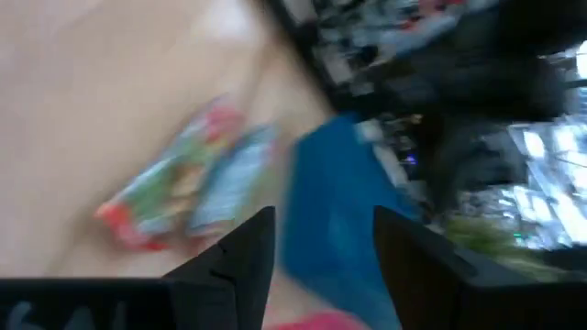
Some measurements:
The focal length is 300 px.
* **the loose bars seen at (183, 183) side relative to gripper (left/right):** Left
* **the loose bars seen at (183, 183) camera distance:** 18 cm
